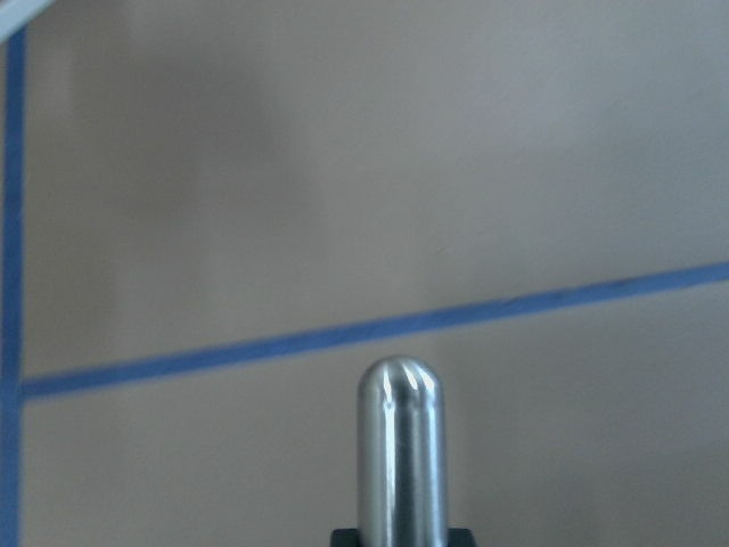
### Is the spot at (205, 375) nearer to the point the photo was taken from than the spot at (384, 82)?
yes

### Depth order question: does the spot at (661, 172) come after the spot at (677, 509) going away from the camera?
yes

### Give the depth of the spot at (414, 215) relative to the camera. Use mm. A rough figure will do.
about 260 millimetres

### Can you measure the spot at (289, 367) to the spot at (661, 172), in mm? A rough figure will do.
about 214 millimetres

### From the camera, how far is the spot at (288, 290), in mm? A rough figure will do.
about 247 millimetres

